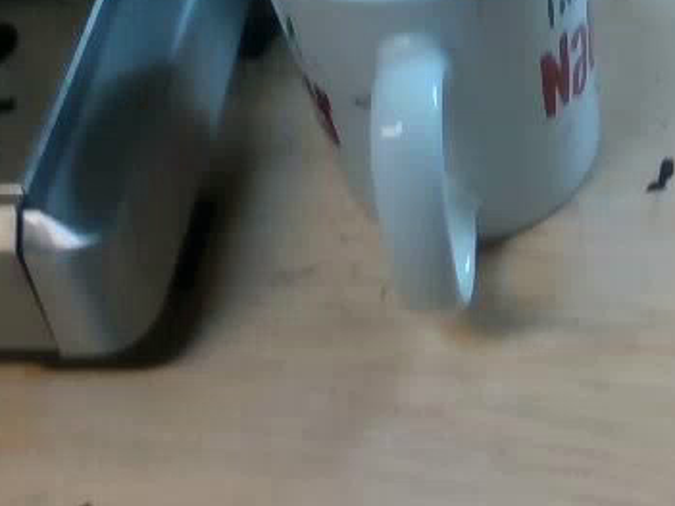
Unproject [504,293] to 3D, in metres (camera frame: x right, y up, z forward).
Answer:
(0.046, -0.011, 0.324)

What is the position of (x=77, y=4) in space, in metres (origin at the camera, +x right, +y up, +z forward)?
(-0.074, 0.071, 0.351)

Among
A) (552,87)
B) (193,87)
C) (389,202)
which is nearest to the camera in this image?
(389,202)

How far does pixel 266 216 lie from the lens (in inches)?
14.22

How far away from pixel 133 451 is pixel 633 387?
135 mm

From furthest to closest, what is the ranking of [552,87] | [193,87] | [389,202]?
1. [193,87]
2. [552,87]
3. [389,202]

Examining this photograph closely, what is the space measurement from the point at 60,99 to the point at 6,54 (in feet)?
0.122

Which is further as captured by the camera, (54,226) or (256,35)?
(256,35)

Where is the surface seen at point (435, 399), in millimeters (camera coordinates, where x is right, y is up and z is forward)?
(26, -39, 309)

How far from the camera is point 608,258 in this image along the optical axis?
323 millimetres

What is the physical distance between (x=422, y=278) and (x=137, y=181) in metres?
0.084

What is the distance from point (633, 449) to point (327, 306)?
3.81 inches

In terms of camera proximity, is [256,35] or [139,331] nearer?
[139,331]

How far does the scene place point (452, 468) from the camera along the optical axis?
0.970 ft

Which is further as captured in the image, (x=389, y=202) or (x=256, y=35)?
(x=256, y=35)

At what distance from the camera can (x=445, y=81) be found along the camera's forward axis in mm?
275

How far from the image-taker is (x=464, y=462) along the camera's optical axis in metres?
0.296

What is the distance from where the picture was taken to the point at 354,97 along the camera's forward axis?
11.78 inches

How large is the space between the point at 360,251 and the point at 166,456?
81 mm

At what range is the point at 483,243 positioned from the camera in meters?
0.336

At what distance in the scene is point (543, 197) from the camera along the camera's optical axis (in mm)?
328

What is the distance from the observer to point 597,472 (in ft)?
0.936

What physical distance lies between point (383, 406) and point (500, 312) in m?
0.042
